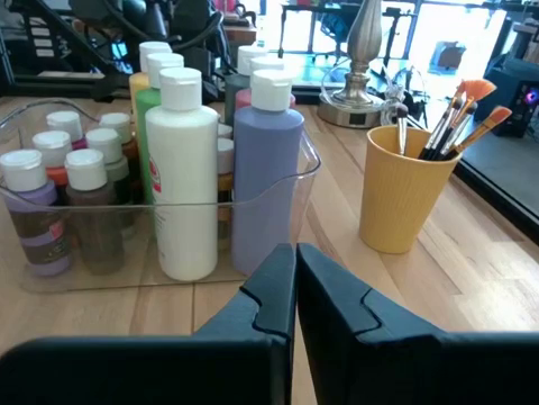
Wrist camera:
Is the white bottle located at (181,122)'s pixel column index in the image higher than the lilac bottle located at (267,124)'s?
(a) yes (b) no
(b) no
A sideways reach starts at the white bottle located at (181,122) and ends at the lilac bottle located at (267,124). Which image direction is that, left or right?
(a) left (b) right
(b) right
